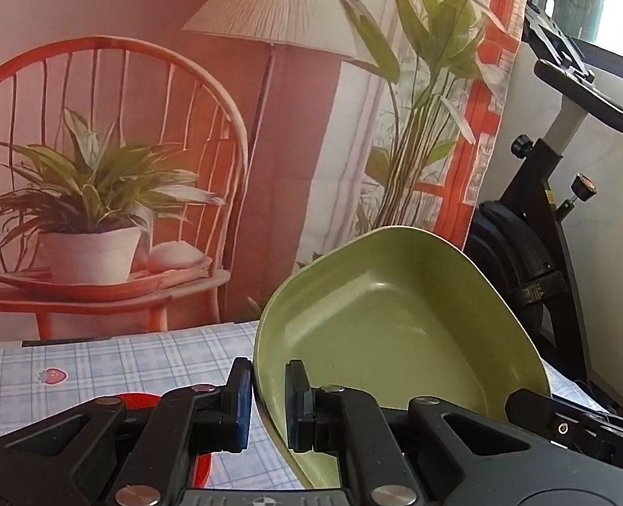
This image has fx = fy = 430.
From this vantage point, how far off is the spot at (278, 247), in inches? 27.7 in
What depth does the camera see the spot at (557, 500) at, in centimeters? 5.3 cm
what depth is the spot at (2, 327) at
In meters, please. 0.524 m
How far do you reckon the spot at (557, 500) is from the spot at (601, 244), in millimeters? 1162 mm
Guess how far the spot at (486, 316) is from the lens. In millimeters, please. 211 mm
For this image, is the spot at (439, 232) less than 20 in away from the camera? nope
